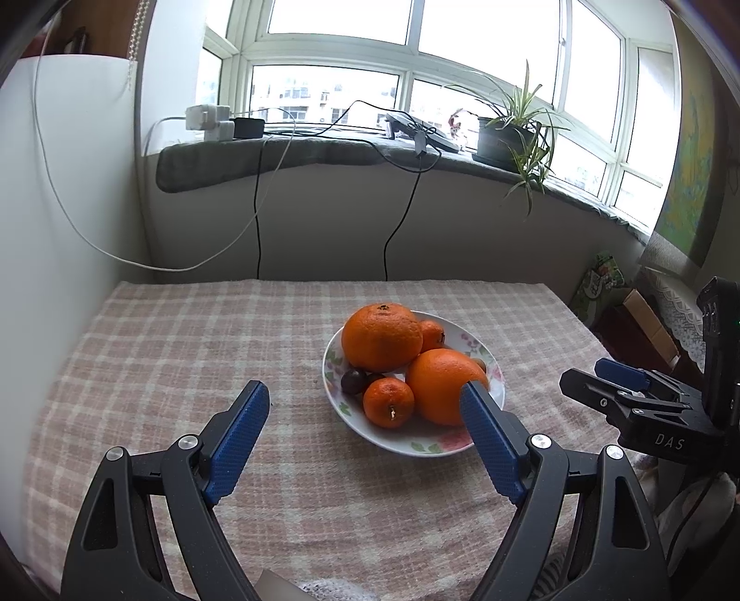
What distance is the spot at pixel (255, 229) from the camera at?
46.4 cm.
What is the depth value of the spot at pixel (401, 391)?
21.0 cm.
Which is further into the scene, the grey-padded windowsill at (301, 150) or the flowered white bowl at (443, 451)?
The grey-padded windowsill.
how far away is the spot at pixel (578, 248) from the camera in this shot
64.2 cm.
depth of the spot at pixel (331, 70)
88.1 cm.
